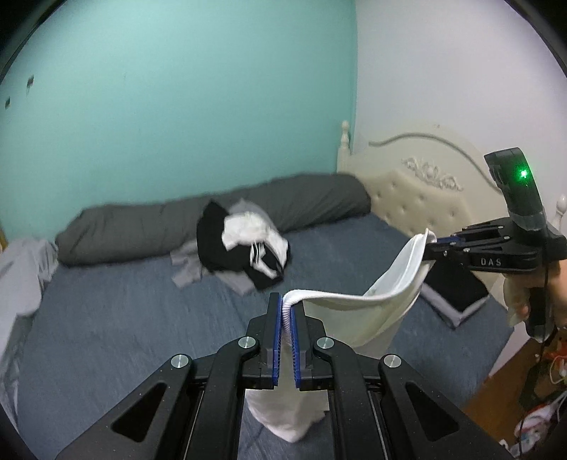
The surface at (324, 156) to the surface at (203, 212), how far?

The surface at (324, 156) and the surface at (203, 212) are 935 millimeters apart.

Does the surface at (324, 156) lie farther from the camera than the surface at (295, 55)?

yep

How far from the camera would you say the surface at (203, 212) is?

The camera is separated from the surface at (203, 212) by 1007 millimeters.

What's the z-distance of the surface at (342, 204) from the camera?

The camera sees the surface at (342, 204) at a depth of 1210 millimeters.

From this vantage point, how far off is the surface at (113, 307)?

The estimated depth of the surface at (113, 307) from the camera is 621 millimeters.

The surface at (219, 311) and the surface at (313, 156): how much farther off is the second one?

Relative to the camera, the surface at (313, 156) is deeper than the surface at (219, 311) by 725 millimeters.

